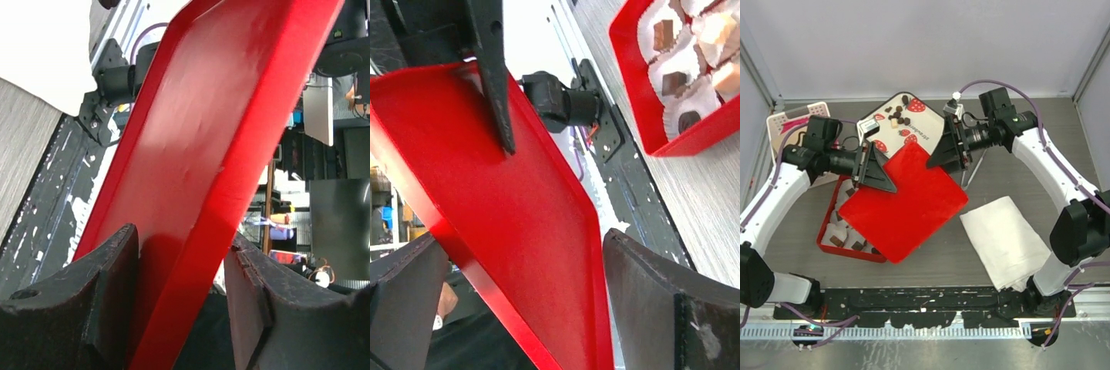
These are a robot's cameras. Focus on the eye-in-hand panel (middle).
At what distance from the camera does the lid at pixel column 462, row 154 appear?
17.1 cm.
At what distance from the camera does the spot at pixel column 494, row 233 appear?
16.3 cm.
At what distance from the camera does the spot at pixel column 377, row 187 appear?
404.4 cm.
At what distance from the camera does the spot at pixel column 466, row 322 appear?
106.0 cm.
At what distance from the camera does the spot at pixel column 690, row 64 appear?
40.0 cm.
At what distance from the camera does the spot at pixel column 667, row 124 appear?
43.3 cm.
